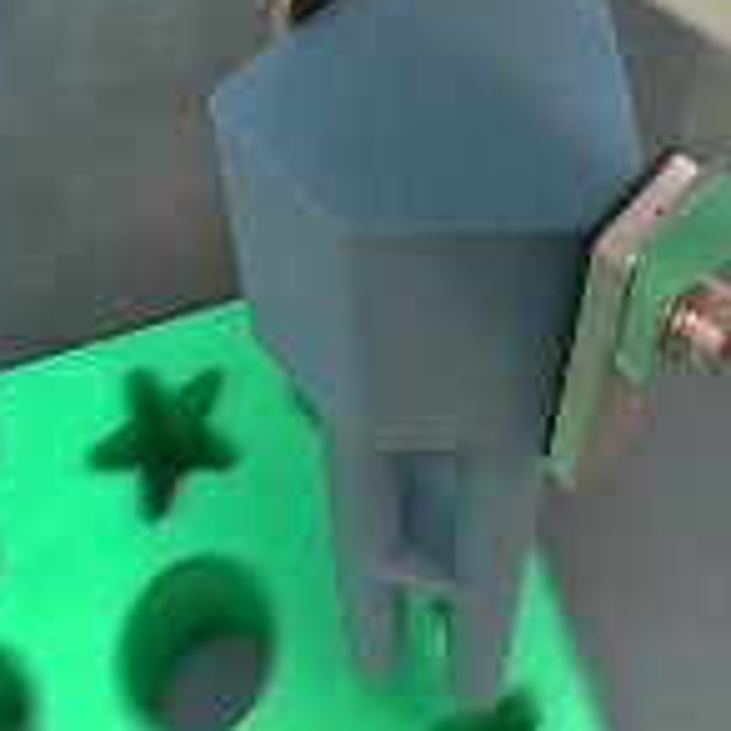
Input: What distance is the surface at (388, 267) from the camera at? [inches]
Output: 5.0 in
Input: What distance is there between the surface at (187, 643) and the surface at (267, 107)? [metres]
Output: 0.215 m
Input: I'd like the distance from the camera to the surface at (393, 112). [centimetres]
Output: 13.7 cm
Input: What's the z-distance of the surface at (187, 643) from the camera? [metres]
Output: 0.311 m
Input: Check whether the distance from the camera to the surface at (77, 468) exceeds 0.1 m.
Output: yes
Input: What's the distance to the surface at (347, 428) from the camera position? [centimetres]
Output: 15.5 cm
